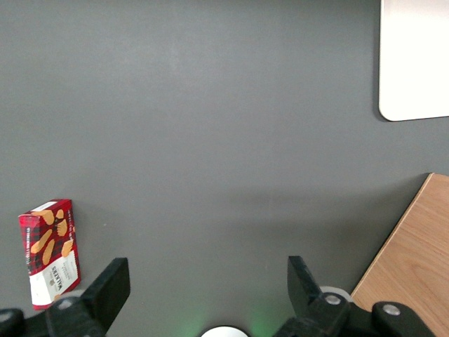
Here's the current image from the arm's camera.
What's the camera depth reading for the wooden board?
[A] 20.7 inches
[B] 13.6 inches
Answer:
A
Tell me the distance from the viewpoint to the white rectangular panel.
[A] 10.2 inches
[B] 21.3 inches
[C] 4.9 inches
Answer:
B
